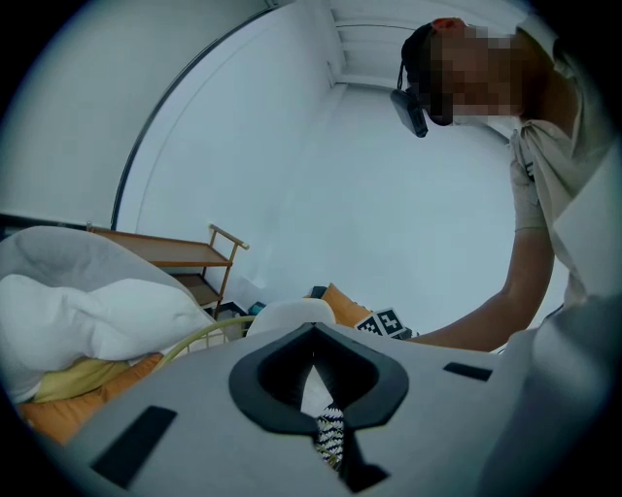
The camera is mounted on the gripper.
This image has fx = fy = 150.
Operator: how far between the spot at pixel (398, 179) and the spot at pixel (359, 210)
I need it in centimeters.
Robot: 42.2 centimeters
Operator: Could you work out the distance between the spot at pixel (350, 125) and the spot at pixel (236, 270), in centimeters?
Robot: 173.0 centimeters
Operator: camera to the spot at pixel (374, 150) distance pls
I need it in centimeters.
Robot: 106.5 centimeters
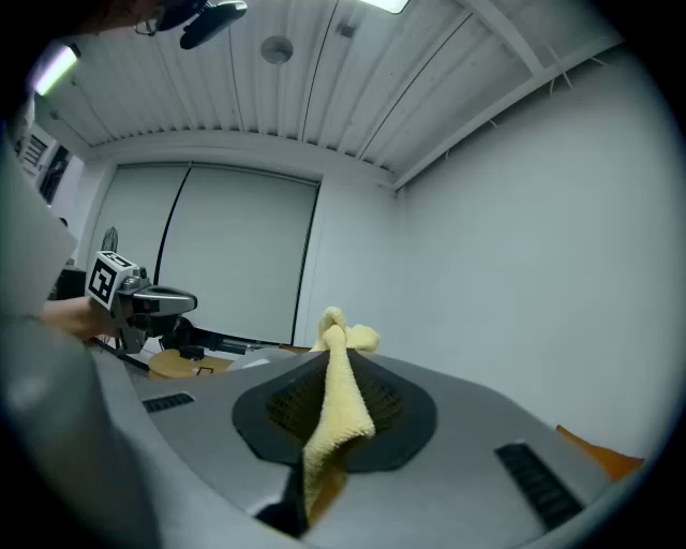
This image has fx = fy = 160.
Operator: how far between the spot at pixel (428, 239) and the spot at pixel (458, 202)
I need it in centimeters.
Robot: 46.2 centimeters
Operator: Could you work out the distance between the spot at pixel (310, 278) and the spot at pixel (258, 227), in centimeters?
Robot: 84.5 centimeters
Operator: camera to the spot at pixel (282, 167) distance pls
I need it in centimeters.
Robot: 169.9 centimeters
